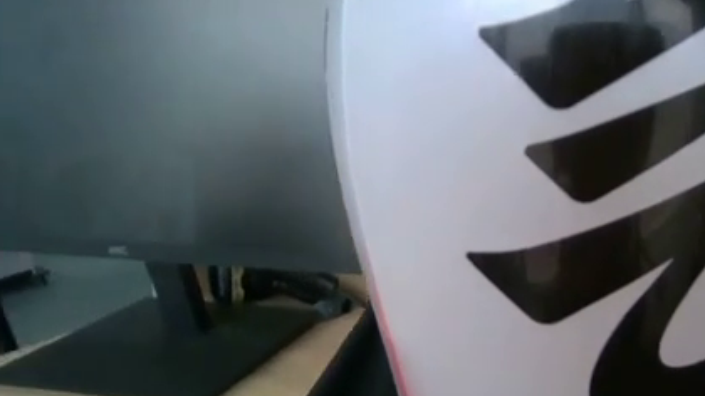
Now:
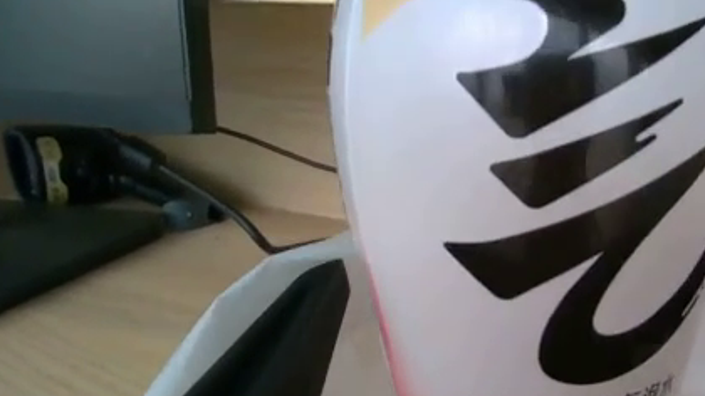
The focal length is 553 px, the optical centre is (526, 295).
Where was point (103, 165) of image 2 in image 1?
[269, 274]
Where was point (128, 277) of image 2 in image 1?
[301, 356]
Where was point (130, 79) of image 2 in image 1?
[332, 244]
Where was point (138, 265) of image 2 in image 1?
[305, 347]
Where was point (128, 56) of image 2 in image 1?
[333, 232]
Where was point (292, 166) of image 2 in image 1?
hidden
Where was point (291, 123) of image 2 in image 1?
hidden
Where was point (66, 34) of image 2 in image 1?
[298, 220]
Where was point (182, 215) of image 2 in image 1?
[326, 311]
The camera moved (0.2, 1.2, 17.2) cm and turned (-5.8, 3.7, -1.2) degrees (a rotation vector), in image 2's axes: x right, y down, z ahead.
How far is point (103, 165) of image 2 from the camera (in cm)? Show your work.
Match in image 1: (269, 274)
Lens distortion: small
Without the rotation = (269, 274) rotated by (5.8, -3.7, 1.2) degrees = (222, 210)
Shift in x = 222 − 103 = 119 px
Pixels from centre = 222 − 526 = -304 px
Depth = (focal length × move right − pixels from centre × move ahead) ÷ shift = (553 × 0.2 − (-304) × 17.2) ÷ 119 = (110.6 − (-5228.8)) ÷ 119 = 5339.4 ÷ 119 = 44.9 cm
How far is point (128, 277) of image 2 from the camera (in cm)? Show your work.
Match in image 1: (301, 356)
Lens distortion: small
Without the rotation = (301, 356) rotated by (5.8, -3.7, 1.2) degrees = (259, 296)
Shift in x = 259 − 128 = 131 px
Pixels from centre = 259 − 526 = -267 px
Depth = (focal length × move right − pixels from centre × move ahead) ÷ shift = (553 × 0.2 − (-267) × 17.2) ÷ 131 = (110.6 − (-4592.4)) ÷ 131 = 4703 ÷ 131 = 35.9 cm
